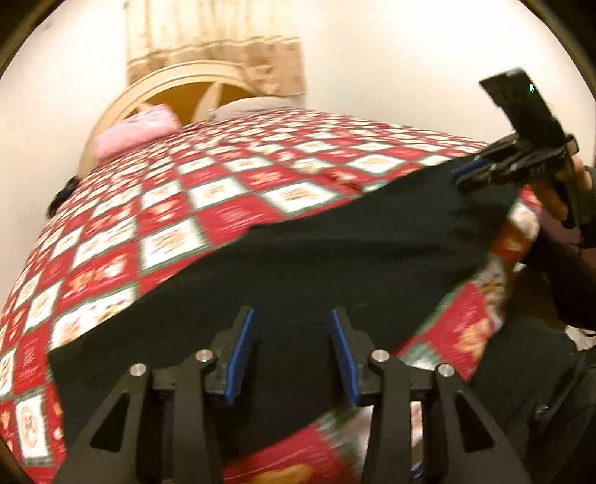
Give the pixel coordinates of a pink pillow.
(x=137, y=130)
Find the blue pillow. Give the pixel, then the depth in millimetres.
not in view
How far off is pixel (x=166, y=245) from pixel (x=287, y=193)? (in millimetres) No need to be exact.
186
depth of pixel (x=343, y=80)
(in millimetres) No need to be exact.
1795
